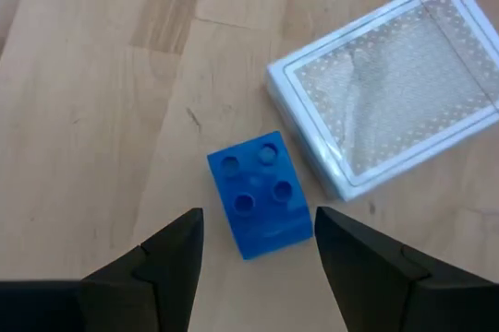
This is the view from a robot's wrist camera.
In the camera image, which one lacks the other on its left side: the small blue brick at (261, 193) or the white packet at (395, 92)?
The small blue brick.

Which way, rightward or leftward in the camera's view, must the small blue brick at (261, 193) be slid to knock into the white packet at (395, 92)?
Rightward.

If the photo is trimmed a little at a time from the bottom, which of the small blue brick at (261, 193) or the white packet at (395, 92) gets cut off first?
The small blue brick.

